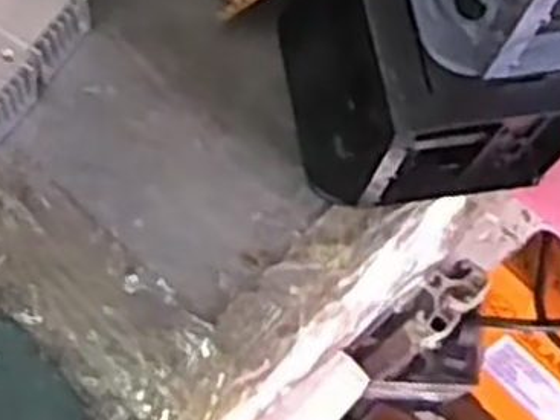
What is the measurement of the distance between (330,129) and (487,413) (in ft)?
1.405

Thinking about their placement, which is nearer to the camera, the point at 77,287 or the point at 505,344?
the point at 77,287

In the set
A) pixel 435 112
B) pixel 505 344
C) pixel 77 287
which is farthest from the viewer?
pixel 505 344

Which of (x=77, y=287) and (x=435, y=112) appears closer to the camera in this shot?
(x=435, y=112)

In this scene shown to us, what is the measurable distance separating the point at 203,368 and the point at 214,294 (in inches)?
1.35

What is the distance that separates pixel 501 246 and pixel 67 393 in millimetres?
259

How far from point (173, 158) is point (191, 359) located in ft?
0.319

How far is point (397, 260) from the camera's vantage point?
49.8 cm

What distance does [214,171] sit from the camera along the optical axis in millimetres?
491

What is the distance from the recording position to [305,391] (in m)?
0.526

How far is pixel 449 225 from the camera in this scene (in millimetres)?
509

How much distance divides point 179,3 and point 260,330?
16.9 cm

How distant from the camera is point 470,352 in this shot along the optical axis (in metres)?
0.642

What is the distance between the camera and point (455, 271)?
0.525m

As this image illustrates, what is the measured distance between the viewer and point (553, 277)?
29.83 inches

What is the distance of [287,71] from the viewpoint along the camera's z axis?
0.512 metres

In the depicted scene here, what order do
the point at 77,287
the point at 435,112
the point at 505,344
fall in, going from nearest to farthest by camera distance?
the point at 435,112
the point at 77,287
the point at 505,344

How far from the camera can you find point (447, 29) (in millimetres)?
408

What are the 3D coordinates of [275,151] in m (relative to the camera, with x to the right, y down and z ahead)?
(-0.003, -0.028, 0.498)

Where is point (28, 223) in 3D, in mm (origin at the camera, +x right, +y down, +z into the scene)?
(-118, 7, 473)

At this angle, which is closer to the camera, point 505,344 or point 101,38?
point 101,38

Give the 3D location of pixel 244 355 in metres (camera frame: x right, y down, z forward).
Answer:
(-0.017, 0.064, 0.463)

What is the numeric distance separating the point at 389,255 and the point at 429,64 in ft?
0.393
